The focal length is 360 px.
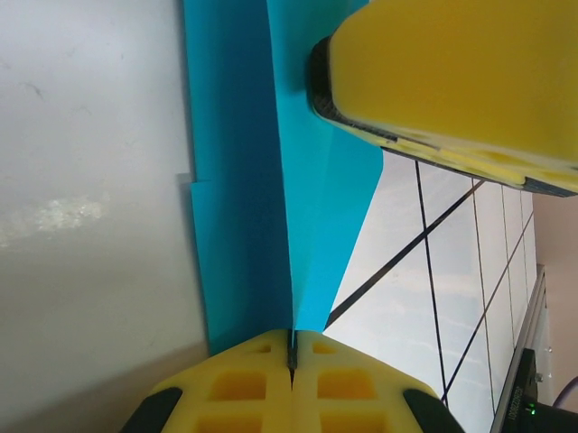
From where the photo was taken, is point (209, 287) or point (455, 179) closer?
point (209, 287)

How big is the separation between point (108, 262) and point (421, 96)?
0.062 metres

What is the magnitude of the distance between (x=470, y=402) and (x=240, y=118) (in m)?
0.267

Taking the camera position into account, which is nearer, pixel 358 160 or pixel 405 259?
pixel 358 160

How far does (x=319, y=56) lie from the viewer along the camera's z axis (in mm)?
77

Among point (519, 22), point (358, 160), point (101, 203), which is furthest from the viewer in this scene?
point (358, 160)

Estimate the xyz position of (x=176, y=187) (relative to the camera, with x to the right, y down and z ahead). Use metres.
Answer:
(-0.025, -0.007, 0.079)

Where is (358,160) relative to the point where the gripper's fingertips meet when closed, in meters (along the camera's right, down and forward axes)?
(0.024, -0.055, 0.035)

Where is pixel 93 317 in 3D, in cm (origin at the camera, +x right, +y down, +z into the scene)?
(-3.6, 1.9, 6.6)

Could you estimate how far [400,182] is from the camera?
0.167 metres

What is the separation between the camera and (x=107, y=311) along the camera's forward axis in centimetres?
6.8

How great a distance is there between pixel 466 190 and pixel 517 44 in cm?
22.4

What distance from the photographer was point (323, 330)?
11.9 cm

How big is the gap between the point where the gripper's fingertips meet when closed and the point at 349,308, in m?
0.044

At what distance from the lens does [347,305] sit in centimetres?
13.1

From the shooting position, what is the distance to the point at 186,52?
0.081m

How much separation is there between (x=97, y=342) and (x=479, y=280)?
0.901ft

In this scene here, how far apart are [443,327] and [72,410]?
0.652 ft

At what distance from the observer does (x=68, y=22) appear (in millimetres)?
63

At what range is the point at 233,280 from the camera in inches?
3.35

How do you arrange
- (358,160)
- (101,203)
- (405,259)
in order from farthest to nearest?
(405,259)
(358,160)
(101,203)

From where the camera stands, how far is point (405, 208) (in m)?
0.171

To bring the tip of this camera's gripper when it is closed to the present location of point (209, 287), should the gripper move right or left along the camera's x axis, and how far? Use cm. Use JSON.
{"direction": "left", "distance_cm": 1.9}

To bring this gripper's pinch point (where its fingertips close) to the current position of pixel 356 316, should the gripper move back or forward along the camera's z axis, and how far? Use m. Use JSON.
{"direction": "forward", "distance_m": 0.042}

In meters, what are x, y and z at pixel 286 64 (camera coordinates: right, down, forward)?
(0.000, -0.033, 0.076)

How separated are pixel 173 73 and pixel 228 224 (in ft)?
0.118

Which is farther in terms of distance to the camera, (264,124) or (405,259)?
(405,259)
